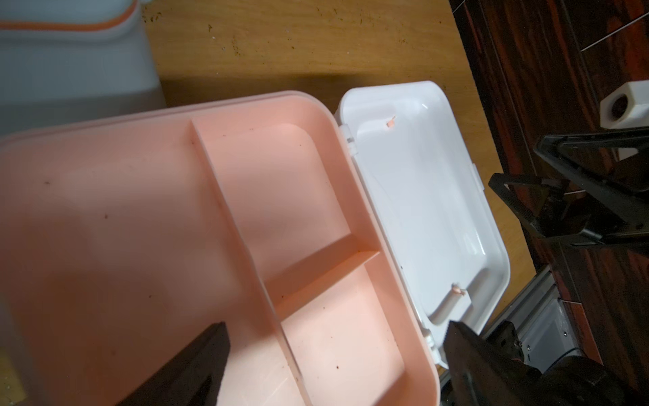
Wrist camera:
Q1. How far would the fingers have to move in a straight line to touch the lid @ (x=417, y=172) in cm? Answer in JSON.
A1. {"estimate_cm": 17.7}

